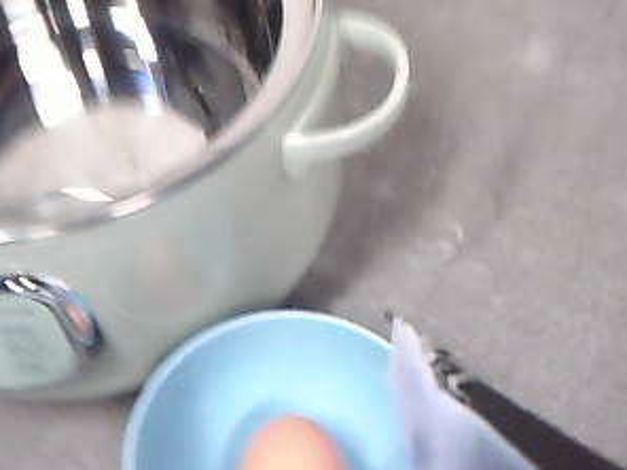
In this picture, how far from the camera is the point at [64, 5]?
Approx. 47 cm.
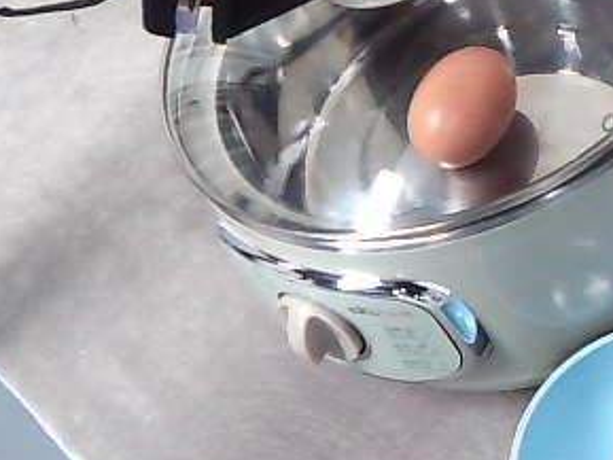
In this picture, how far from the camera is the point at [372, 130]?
Approx. 48 cm.
